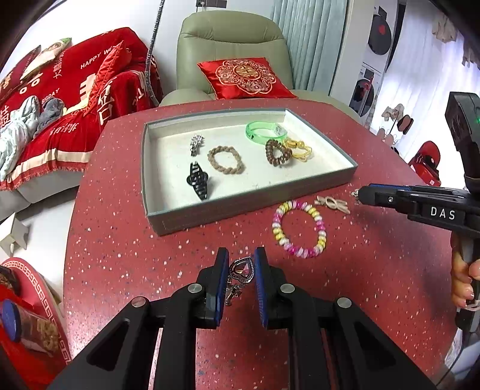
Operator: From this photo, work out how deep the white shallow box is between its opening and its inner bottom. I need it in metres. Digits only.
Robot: 0.032
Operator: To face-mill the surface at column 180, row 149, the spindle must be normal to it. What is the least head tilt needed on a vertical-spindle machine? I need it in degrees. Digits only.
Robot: 0
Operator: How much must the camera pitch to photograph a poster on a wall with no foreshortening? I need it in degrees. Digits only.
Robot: 46
